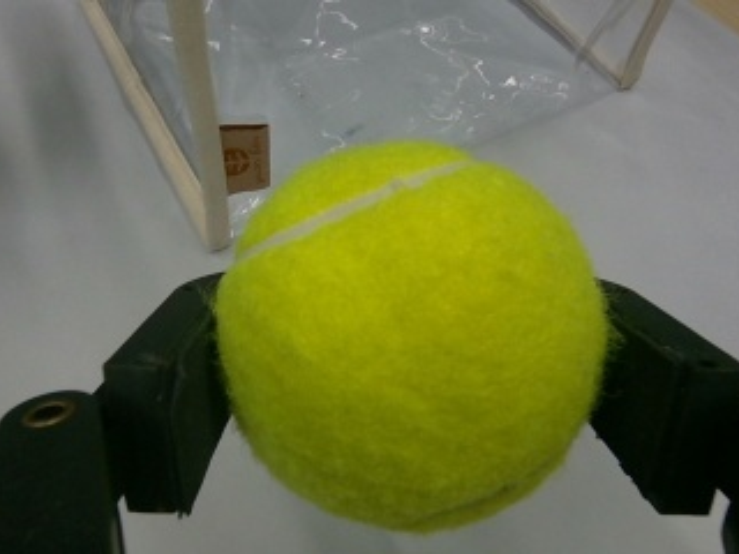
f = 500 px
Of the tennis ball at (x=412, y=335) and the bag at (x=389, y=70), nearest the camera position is the tennis ball.
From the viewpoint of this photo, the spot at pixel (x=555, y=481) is 175 millimetres away.
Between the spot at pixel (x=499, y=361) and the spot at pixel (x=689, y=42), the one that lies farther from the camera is the spot at pixel (x=689, y=42).
